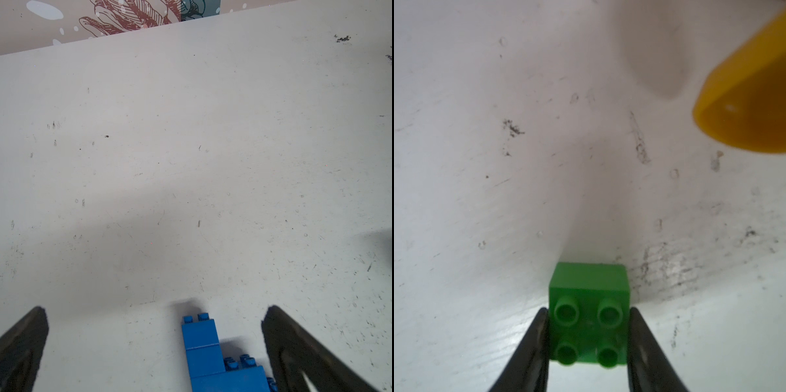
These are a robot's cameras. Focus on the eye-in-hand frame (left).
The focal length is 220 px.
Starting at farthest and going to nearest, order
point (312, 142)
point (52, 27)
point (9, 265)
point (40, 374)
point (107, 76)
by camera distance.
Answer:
1. point (52, 27)
2. point (107, 76)
3. point (312, 142)
4. point (9, 265)
5. point (40, 374)

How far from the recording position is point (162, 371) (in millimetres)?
219

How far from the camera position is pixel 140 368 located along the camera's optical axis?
21.7 centimetres

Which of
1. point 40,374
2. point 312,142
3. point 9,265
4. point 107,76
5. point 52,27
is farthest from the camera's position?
point 52,27

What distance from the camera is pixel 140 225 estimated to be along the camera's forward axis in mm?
275

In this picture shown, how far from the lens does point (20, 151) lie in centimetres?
30.1

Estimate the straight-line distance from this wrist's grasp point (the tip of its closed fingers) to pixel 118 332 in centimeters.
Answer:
17.1

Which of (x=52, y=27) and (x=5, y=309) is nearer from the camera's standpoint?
(x=5, y=309)

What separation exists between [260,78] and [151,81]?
0.19m

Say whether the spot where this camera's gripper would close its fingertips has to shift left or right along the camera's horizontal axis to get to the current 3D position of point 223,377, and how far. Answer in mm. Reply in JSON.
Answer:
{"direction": "right", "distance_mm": 40}

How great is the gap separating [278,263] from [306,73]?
0.32 m

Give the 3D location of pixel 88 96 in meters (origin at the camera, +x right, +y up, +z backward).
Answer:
(-0.192, 0.166, -0.359)

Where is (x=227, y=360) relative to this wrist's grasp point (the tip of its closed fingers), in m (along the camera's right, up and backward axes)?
(0.046, -0.096, -0.125)

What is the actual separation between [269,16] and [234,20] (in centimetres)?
7.3

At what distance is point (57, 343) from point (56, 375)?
1.02 inches

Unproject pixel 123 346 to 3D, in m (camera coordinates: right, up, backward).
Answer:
(-0.077, -0.147, -0.222)

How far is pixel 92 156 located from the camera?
310 millimetres

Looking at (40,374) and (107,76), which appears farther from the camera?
(107,76)

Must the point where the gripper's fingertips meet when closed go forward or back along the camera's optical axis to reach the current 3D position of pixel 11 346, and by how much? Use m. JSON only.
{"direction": "back", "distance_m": 0.032}

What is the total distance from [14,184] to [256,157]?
355 mm

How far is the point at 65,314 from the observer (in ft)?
0.74

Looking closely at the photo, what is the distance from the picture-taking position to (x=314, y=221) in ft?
1.00

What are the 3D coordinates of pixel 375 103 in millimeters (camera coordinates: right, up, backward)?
(268, 133, -395)

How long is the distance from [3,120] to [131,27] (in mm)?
329

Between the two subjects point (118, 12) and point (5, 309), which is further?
point (118, 12)

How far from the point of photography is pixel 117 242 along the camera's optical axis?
26.4cm

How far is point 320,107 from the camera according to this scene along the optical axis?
385mm
